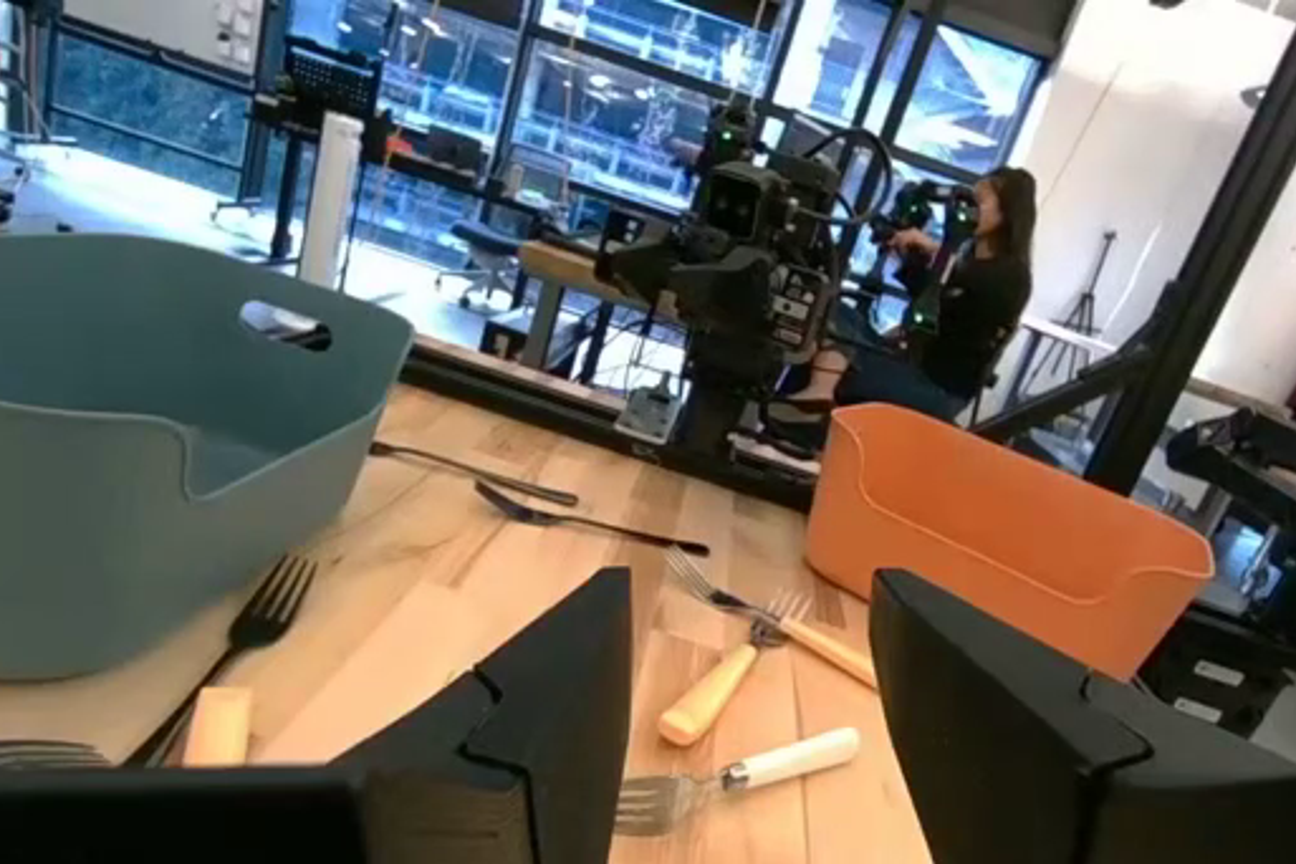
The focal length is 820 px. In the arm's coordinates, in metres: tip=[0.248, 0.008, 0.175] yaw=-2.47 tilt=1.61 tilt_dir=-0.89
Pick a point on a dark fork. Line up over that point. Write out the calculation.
Dark fork: at (261, 622)
Where the gripper would land: below the image
Offset right in the image ≈ -0.148 m
Offset up in the image ≈ 0.226 m
Image right, in the arm's axes = (cos(yaw), sin(yaw)) = (cos(-2.47), sin(-2.47)) = (-0.783, -0.622)
Image up, in the arm's axes = (-sin(yaw), cos(yaw)) = (0.622, -0.783)
Move = offset right × image right + offset up × image up = -0.148 × (-0.783, -0.622) + 0.226 × (0.622, -0.783) = (0.256, -0.085) m
Target = tip + move = (0.248, 0.008) + (0.256, -0.085) = (0.504, -0.077) m
Length of the move = √(0.256² + (-0.085)²) = 0.270 m
Lined up before the move (within 0.02 m)? 0.270 ≥ 0.02, so no
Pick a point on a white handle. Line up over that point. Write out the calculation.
White handle: at (824, 749)
Where the gripper would land: below the image
Offset right in the image ≈ 0.118 m
Offset up in the image ≈ 0.232 m
Image right, in the arm's axes = (cos(yaw), sin(yaw)) = (cos(-2.47), sin(-2.47)) = (-0.783, -0.622)
Image up, in the arm's axes = (-sin(yaw), cos(yaw)) = (0.622, -0.783)
Move = offset right × image right + offset up × image up = 0.118 × (-0.783, -0.622) + 0.232 × (0.622, -0.783) = (0.052, -0.255) m
Target = tip + move = (0.248, 0.008) + (0.052, -0.255) = (0.300, -0.247) m
Length of the move = √(0.052² + (-0.255)²) = 0.260 m
Lined up before the move (within 0.02 m)? 0.260 ≥ 0.02, so no
